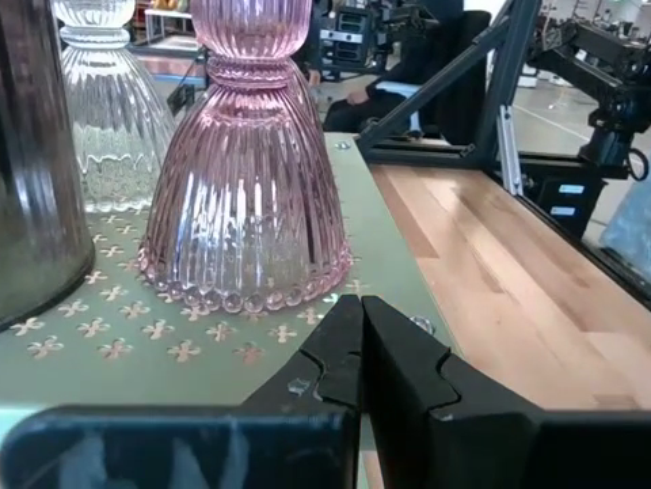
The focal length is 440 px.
Tell me the distance between the camera and the surface at (648, 309). (in centimeters) Leave out the unit. 43.0
Which is farther away in this picture, the surface at (392, 147) or the surface at (284, 371)? surface at (392, 147)
Find out if the surface at (391, 141) is farther than 40 cm from the camera
(Y/N) Y
how far apart the surface at (648, 309) and the surface at (284, 371)
(in centimeters) Leave out the unit. 48.8
What distance separates the surface at (102, 321) from the camera, in centimeters? Leave out the unit. 11.7
